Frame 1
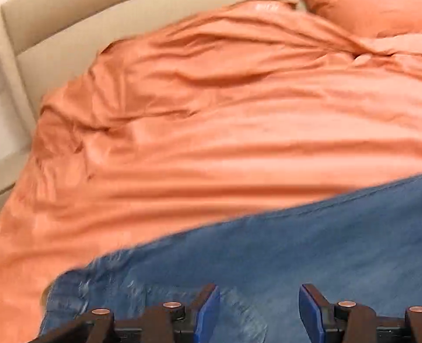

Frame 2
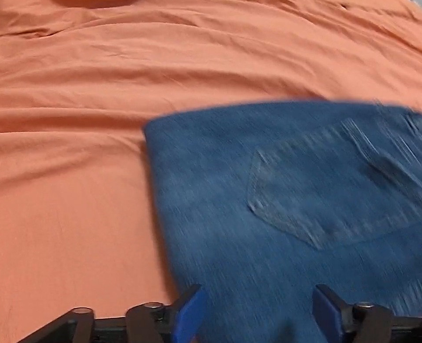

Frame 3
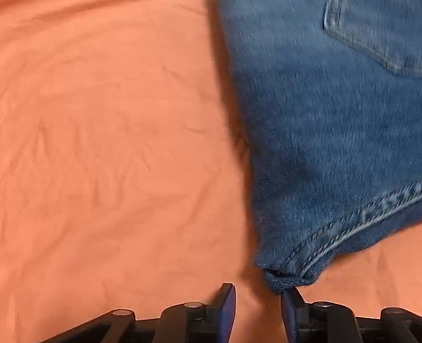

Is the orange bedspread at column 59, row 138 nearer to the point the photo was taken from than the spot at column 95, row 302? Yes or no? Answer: no
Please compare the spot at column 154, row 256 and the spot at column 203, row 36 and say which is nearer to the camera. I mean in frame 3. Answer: The closer one is the spot at column 154, row 256.
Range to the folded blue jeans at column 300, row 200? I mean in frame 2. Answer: Around 25 centimeters.
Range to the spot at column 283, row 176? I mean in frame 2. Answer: Maybe 26 centimeters.
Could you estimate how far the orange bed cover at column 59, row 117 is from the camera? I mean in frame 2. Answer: 35 centimeters from the camera.
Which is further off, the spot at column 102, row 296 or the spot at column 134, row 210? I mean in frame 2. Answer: The spot at column 134, row 210, I'd say.
